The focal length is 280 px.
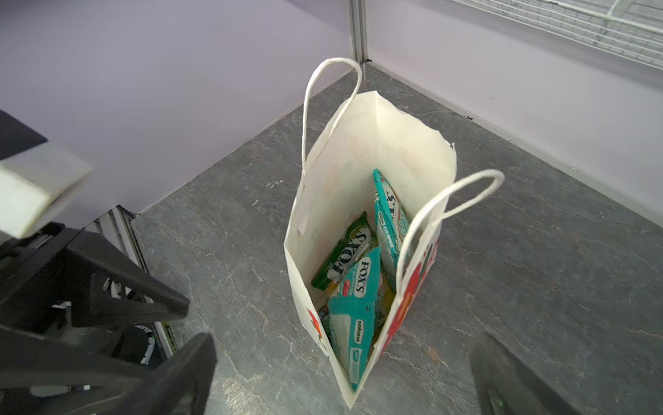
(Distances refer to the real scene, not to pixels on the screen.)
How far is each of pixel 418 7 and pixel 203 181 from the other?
61.0 centimetres

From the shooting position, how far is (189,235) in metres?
0.577

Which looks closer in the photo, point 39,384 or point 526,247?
point 39,384

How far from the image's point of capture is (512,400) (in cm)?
7.3

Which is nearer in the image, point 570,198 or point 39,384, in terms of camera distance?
point 39,384

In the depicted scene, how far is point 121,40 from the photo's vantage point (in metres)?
0.473

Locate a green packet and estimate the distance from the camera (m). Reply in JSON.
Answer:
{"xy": [342, 257], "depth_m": 0.420}

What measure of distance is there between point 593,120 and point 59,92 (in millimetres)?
904

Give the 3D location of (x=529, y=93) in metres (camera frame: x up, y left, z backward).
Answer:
(0.207, -0.383, -0.505)

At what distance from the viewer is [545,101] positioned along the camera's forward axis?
0.491 meters

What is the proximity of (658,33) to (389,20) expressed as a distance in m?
0.548

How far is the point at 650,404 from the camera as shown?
0.335m

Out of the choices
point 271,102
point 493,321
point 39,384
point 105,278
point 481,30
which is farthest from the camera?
point 271,102

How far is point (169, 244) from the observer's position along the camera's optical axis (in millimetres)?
574

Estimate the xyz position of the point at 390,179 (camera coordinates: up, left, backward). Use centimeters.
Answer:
(3.6, -7.9, -36.0)

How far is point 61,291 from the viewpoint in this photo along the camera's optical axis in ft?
0.613

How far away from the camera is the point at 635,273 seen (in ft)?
1.327

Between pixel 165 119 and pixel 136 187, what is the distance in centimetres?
16.9
